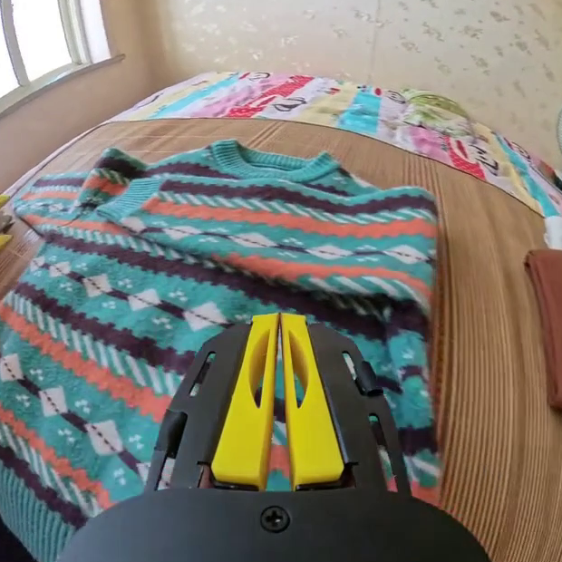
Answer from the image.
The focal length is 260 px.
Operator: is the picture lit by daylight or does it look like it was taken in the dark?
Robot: it looks like daylight, with a bright window at the upper left.
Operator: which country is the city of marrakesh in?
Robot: marrakesh is in morocco.
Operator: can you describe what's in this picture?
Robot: a yellow and black gripper is held over a striped, patterned knit sweater spread on a brown ribbed surface, with colorful patchwork-like fabric behind it and a window to the left.
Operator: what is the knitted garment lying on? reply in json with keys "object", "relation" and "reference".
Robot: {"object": "knitted sweater", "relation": "on", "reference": "brown ribbed surface"}
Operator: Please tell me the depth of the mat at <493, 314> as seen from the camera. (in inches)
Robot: About 10.6 in
